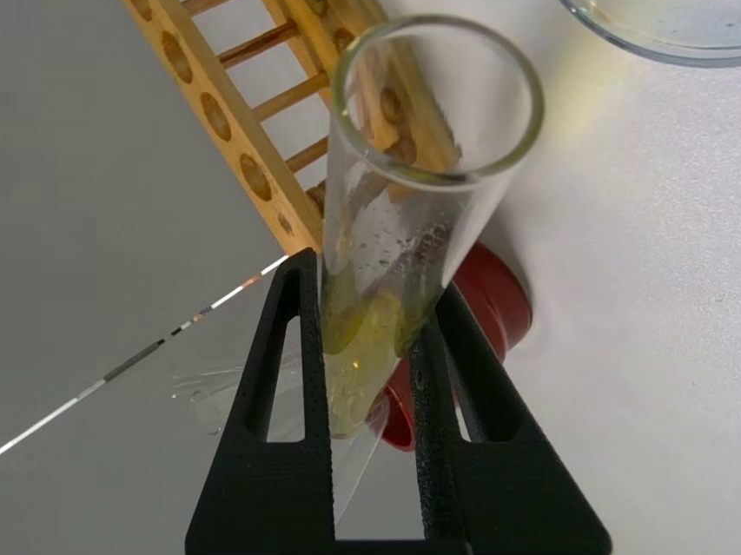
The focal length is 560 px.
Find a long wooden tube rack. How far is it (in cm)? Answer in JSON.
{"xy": [215, 111], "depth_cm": 24.0}
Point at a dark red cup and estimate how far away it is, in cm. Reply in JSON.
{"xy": [502, 303], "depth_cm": 27.3}
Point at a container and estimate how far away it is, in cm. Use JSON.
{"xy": [701, 54], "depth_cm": 11.9}
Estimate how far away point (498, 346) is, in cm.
27.3
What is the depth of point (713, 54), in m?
0.118
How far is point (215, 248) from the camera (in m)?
0.440
